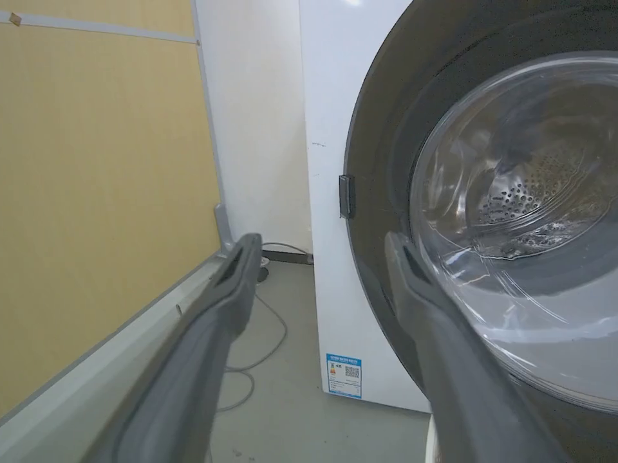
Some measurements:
Estimate the camera's range to the spot at <209, 40>. 0.965 meters
camera to the spot at <380, 186> distance pls 0.408 meters
Tell me how far it is between the spot at <1, 137> and the spot at <505, 106>. 0.809 meters
How far from the camera would you say the spot at <364, 87> is? 0.372 meters
